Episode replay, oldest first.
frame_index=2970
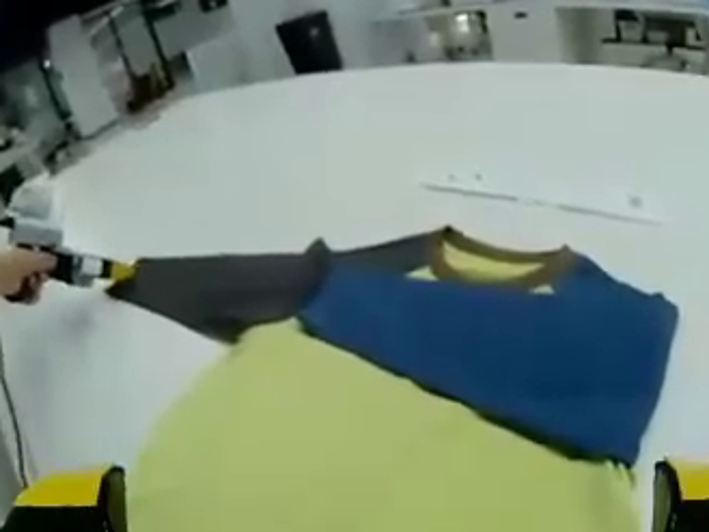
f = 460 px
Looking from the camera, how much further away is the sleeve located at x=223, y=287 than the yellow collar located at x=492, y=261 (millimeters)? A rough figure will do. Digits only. 99
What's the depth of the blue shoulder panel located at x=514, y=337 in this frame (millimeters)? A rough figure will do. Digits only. 326
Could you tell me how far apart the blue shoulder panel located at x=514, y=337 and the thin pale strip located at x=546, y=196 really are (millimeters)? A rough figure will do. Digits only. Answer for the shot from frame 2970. 222
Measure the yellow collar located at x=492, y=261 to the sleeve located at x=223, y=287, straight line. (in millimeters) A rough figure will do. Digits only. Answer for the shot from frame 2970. 295
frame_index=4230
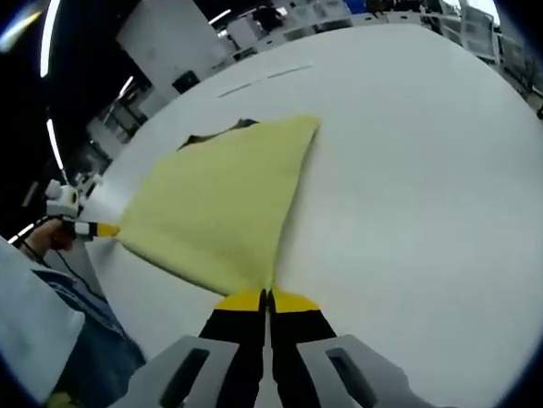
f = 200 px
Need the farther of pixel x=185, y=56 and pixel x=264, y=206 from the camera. pixel x=185, y=56
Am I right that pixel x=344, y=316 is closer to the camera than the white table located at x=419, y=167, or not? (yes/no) yes
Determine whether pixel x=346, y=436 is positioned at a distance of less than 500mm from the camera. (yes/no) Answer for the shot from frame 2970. yes
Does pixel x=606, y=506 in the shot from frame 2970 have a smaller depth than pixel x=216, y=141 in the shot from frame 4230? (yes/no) yes
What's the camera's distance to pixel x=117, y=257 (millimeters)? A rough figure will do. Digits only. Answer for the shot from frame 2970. 675
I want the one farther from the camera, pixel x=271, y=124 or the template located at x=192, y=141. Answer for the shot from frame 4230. template located at x=192, y=141
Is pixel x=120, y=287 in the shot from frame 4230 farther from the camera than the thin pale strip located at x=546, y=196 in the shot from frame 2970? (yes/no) no
